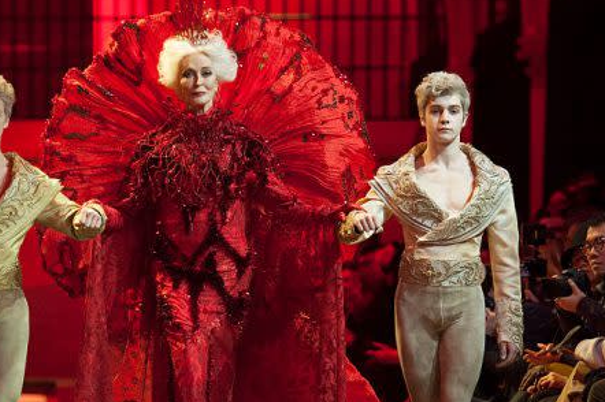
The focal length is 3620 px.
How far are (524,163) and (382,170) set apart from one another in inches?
607

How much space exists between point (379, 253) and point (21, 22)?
58.8ft

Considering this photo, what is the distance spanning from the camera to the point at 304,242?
1412 centimetres

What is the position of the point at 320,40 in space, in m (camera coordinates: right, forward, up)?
(0.19, 37.51, 1.66)

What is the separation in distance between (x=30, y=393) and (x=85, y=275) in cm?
1732

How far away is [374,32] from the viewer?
123ft

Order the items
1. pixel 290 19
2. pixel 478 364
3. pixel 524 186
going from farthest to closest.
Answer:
1. pixel 290 19
2. pixel 524 186
3. pixel 478 364

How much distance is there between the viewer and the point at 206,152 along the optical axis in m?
13.6

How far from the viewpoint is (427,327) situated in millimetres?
13401

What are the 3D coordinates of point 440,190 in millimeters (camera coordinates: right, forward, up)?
(513, 13526, 38)

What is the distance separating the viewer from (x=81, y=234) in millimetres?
12860

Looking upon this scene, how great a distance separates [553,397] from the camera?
1520 cm

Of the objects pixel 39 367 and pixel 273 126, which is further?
pixel 39 367

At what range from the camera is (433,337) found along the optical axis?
13.4 metres

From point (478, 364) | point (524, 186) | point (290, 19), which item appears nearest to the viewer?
point (478, 364)

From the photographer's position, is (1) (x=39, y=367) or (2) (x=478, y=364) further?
(1) (x=39, y=367)

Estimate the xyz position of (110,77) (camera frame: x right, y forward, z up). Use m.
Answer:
(-0.76, 14.36, 0.49)

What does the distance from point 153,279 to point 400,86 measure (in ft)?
78.4

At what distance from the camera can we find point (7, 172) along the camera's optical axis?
12783 mm

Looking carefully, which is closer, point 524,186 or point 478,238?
point 478,238

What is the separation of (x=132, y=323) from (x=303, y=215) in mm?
827

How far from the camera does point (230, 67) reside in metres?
14.0

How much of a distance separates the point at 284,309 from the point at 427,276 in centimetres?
109
